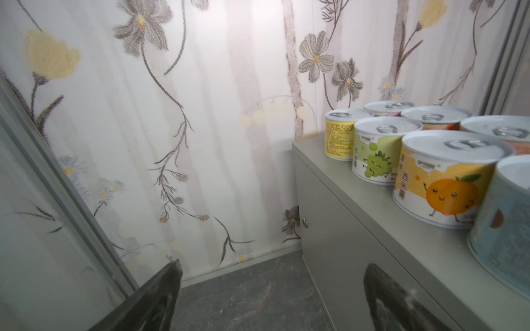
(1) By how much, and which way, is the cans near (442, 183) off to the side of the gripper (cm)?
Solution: right by 14
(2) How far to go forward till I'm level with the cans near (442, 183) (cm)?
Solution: 7
